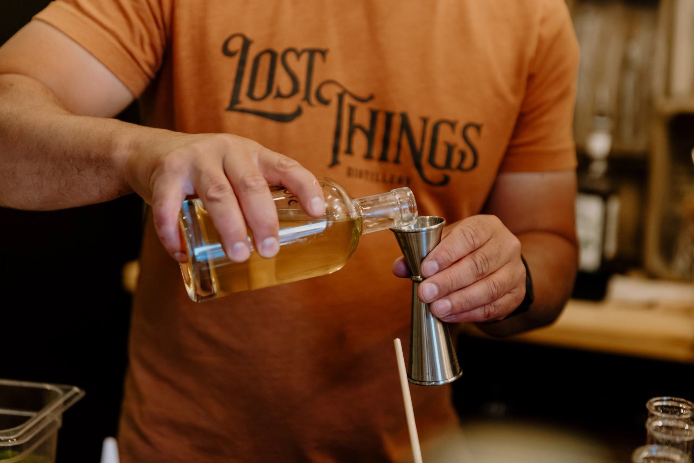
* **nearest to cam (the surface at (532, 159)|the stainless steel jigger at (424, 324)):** The stainless steel jigger at (424, 324).
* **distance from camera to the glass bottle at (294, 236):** 71.0 cm.
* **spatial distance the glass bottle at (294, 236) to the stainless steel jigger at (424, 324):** 11.1 cm.
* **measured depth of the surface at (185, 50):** 93.3 cm.
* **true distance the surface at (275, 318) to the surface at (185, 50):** 25.5 cm.
